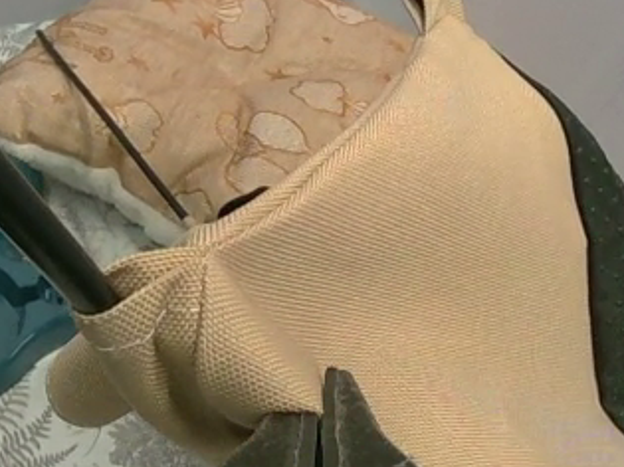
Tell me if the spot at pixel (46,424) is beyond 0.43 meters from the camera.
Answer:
yes
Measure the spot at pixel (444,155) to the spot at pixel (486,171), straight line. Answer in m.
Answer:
About 0.014 meters.
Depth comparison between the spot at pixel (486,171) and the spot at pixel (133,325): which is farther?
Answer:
The spot at pixel (486,171) sits farther back.
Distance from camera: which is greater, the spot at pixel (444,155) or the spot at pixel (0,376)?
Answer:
It would be the spot at pixel (0,376).
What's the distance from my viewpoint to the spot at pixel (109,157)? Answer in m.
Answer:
0.624 meters or so.
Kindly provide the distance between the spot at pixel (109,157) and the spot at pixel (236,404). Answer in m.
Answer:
Best guess: 0.535 meters.
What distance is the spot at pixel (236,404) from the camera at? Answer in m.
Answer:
Somewhere near 0.117 meters.
